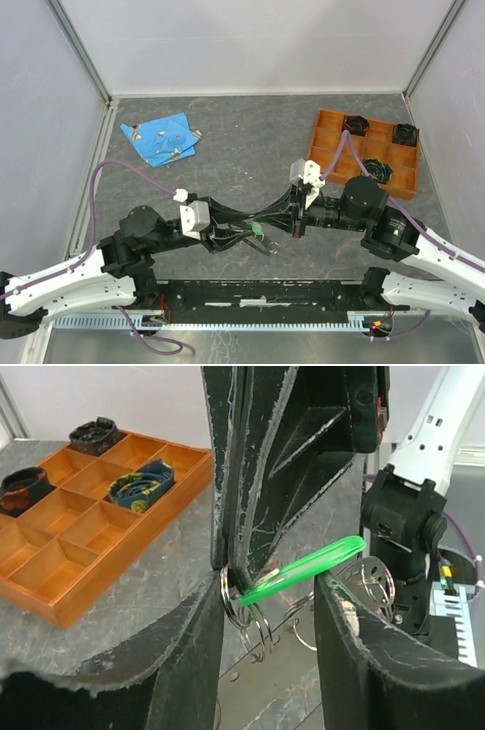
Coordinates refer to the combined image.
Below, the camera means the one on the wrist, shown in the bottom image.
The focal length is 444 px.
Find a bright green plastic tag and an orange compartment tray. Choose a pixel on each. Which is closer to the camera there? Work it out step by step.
Bright green plastic tag: pixel (303, 568), depth ≈ 14.3 cm
Orange compartment tray: pixel (64, 558), depth ≈ 60.9 cm
Comparison: 14.3 < 60.9
Answer: bright green plastic tag
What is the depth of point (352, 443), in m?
0.182
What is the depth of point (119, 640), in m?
0.521
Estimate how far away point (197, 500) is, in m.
0.707
